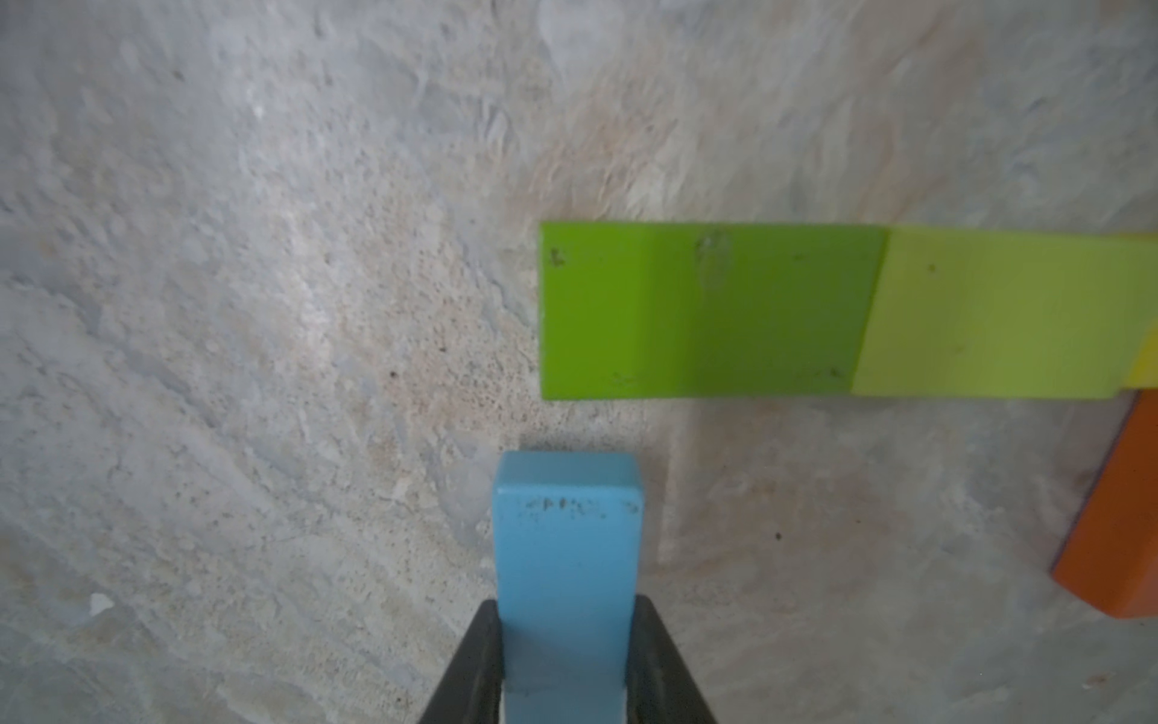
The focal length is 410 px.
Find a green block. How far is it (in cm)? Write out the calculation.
Location: (681, 310)
Opposite edges: (540, 310), (868, 310)
Apparent size = 868 − 540 = 328 px
True size ≈ 6.4 cm
Depth = focal length × true size ÷ apparent size = 410 × 6.4 ÷ 328 = 8.0 cm
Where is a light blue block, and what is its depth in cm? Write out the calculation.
Location: (569, 499)
Opposite edges: (497, 587), (635, 587)
Apparent size = 635 − 497 = 138 px
True size ≈ 2.7 cm
Depth = focal length × true size ÷ apparent size = 410 × 2.7 ÷ 138 = 8.0 cm
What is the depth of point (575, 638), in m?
0.085
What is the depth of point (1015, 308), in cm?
8.1
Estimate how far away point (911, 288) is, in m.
0.078
